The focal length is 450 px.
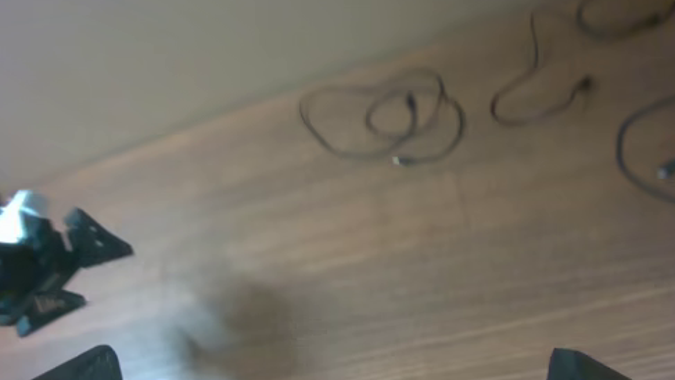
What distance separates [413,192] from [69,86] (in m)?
0.626

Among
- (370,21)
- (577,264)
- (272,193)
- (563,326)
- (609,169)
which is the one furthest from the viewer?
(370,21)

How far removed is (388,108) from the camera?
0.721 m

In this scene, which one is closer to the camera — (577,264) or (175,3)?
(577,264)

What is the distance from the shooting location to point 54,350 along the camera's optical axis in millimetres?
646

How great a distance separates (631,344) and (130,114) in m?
0.846

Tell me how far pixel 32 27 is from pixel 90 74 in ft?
0.341

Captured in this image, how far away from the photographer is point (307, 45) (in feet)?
2.561

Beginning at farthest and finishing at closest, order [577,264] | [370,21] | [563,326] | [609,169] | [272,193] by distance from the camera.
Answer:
[370,21] → [272,193] → [609,169] → [577,264] → [563,326]

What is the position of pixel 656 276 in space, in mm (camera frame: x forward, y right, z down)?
(449, 325, 88)

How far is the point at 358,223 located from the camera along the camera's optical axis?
0.607m

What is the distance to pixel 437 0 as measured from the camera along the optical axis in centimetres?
74.5

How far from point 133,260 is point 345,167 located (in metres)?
0.364

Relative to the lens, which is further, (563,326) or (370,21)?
(370,21)

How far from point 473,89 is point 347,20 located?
239 millimetres

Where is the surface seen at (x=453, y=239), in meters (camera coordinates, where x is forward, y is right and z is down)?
(0.548, 0.143, 0.060)

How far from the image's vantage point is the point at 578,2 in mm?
727

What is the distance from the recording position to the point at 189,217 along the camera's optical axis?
2.366 ft

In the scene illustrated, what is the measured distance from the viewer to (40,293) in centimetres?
43.9

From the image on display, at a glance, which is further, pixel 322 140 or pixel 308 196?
pixel 322 140

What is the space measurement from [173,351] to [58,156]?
554 mm

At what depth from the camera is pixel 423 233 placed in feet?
1.855

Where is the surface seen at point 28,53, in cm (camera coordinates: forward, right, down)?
(73.5, -50.3, -22.2)
